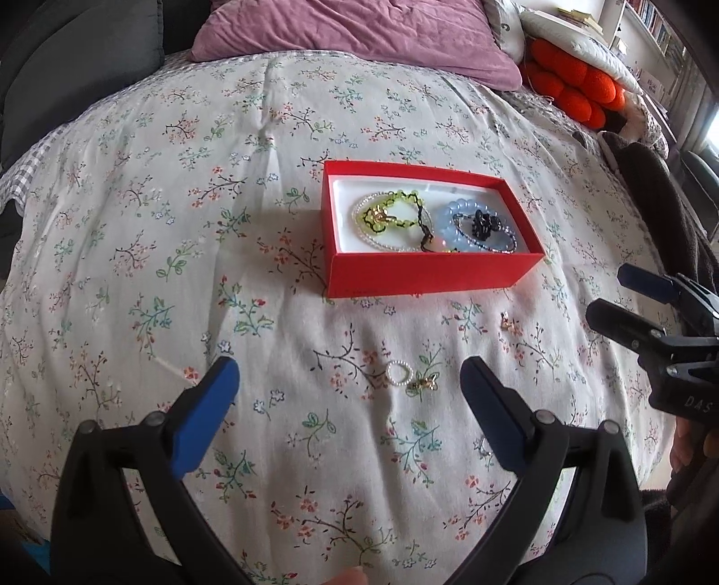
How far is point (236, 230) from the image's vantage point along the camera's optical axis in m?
0.223

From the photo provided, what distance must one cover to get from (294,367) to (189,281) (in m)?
0.106

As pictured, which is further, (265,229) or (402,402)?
(265,229)

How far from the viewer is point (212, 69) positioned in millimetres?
325

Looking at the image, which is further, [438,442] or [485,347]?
[485,347]

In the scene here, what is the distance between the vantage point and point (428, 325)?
20.4cm

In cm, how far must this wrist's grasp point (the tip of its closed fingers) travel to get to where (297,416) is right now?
6.7

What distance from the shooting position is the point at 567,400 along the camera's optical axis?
0.174m

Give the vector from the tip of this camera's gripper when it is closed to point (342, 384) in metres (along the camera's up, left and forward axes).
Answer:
(-0.032, 0.003, 0.046)

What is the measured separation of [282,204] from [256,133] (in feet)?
0.412

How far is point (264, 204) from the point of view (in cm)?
23.8

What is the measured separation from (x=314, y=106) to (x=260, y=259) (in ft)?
0.758

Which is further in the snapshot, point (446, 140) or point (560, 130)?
point (560, 130)

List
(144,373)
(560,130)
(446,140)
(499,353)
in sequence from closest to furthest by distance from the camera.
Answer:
(144,373), (499,353), (446,140), (560,130)

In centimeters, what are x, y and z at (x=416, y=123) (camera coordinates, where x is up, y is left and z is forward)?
(21.8, -9.4, 32.6)

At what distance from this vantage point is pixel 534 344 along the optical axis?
20.2cm

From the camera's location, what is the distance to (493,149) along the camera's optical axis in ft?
1.116

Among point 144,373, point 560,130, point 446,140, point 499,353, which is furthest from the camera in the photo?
point 560,130

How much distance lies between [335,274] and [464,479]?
0.174m

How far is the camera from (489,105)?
381 mm

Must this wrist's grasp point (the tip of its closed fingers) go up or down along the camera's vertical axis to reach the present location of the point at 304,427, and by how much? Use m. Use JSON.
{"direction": "down", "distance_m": 0.057}

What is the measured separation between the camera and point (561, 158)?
357 mm

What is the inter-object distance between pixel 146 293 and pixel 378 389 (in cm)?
19.4

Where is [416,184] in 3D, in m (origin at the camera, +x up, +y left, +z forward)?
(0.085, -0.059, 0.223)

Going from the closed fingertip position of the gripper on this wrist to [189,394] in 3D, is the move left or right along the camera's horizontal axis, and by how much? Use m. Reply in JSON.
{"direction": "left", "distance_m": 0.053}

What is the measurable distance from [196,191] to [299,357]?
190 mm

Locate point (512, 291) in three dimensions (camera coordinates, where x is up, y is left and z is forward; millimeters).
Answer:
(-8, -157, 230)
